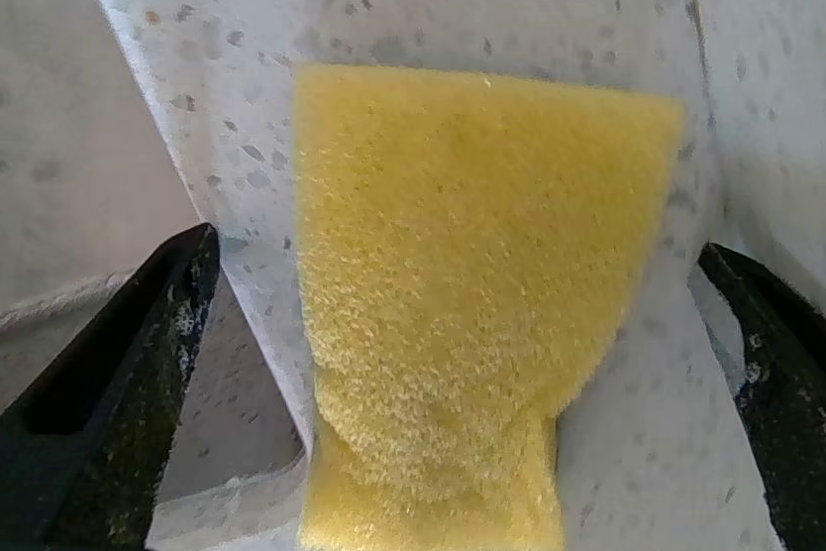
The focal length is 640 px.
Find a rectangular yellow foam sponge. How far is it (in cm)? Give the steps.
Pixel: (481, 179)
Endpoints: (303, 313), (614, 333)
Size in pixels = sqrt((614 - 303)**2 + (333 - 313)**2) = 312 px
Real size ~ 6.0 cm
Distance from the camera = focal length * real size / size in pixels = 640 * 6.0 / 312 = 12.3 cm
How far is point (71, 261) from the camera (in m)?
0.34
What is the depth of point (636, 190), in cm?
11.7
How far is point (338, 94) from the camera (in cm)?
11.1
